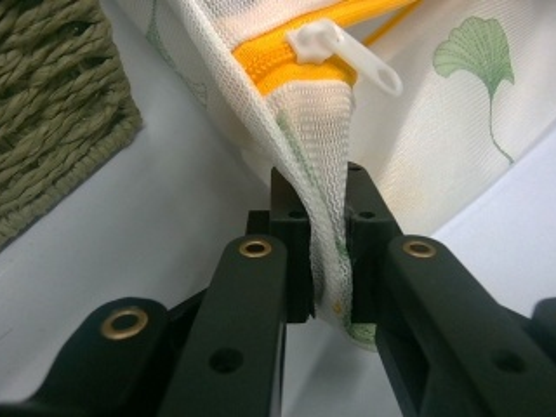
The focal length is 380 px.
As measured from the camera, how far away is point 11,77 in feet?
0.28

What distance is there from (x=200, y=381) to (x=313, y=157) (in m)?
0.05

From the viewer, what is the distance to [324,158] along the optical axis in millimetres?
86

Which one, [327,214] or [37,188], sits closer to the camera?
[327,214]

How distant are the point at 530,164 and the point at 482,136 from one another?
0.076ft

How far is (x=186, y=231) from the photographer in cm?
12.2

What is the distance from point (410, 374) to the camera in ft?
0.22

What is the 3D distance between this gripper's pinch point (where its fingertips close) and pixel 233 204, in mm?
31

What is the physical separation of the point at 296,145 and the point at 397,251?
32mm

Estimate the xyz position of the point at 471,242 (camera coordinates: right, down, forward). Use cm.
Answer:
(6.9, 1.2, 13.1)

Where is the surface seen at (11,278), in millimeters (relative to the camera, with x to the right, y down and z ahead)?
(-75, 20, 109)

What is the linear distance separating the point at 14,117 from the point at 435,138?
0.446 ft

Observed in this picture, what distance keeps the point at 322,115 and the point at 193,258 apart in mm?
61

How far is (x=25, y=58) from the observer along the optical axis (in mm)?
88

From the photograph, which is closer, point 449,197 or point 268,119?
point 268,119

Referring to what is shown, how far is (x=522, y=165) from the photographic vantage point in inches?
5.88

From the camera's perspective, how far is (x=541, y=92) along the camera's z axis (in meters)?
0.17

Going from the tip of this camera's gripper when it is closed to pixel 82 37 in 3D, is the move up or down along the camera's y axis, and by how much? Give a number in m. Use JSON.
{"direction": "up", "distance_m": 0.038}

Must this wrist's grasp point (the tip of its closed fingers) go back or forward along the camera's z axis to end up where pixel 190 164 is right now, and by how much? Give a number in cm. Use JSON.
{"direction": "forward", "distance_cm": 2.5}

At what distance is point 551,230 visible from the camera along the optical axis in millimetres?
136

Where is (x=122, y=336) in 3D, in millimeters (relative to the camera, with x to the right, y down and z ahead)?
(-23, 19, 58)

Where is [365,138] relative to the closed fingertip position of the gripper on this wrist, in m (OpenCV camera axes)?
(0.024, -0.021, 0.031)

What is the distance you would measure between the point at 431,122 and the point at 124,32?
13.0 cm

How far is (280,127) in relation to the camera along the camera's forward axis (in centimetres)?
8.4

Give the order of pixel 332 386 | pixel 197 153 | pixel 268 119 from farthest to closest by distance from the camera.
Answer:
1. pixel 197 153
2. pixel 332 386
3. pixel 268 119

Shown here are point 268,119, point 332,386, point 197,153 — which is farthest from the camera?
point 197,153

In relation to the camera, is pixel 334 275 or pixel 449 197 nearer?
pixel 334 275
